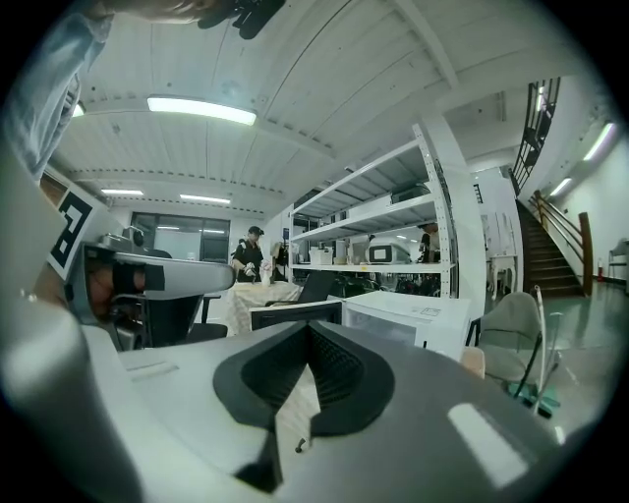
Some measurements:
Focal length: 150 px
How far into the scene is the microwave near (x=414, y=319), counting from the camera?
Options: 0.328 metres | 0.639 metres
0.328 metres
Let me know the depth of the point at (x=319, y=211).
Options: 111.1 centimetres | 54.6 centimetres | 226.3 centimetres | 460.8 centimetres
226.3 centimetres
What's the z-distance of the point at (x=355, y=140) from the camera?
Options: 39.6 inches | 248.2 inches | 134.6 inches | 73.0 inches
73.0 inches
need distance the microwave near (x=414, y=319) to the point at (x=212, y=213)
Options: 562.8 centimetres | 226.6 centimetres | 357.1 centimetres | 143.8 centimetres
562.8 centimetres
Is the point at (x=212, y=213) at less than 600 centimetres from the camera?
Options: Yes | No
Yes
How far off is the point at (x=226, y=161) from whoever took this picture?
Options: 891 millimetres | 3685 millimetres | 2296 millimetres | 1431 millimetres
2296 millimetres
